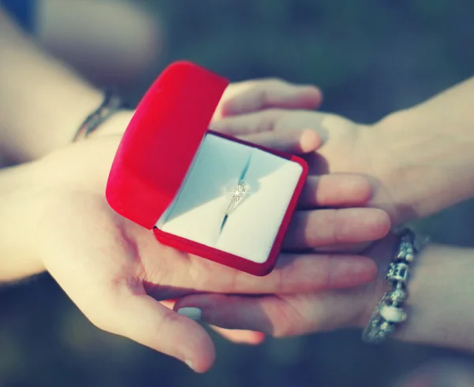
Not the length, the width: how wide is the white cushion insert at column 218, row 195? 6.1 centimeters.
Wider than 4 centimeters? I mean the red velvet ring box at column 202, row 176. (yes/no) Yes.
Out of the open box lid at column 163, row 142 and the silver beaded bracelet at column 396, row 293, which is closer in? The open box lid.
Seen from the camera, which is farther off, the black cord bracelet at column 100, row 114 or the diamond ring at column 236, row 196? The black cord bracelet.
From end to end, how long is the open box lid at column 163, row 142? 6.8 centimeters.
